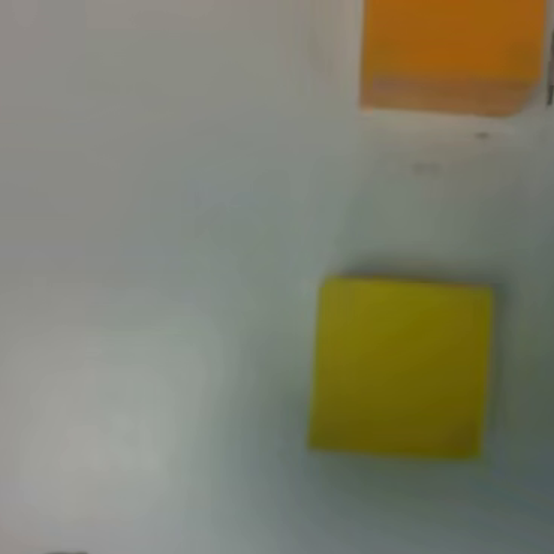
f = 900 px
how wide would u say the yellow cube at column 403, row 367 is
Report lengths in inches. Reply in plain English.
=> The real-world width of the yellow cube at column 403, row 367 is close to 1.6 in.
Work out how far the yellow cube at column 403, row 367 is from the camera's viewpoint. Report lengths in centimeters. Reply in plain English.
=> Along the camera's viewing axis, the yellow cube at column 403, row 367 is 19.9 cm out.
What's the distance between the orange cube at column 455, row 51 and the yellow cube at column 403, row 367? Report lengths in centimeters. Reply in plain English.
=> The orange cube at column 455, row 51 and the yellow cube at column 403, row 367 sit about 6.9 cm from each other.
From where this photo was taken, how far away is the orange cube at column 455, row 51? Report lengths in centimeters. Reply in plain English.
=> The distance from the camera to the orange cube at column 455, row 51 is 19.4 cm.
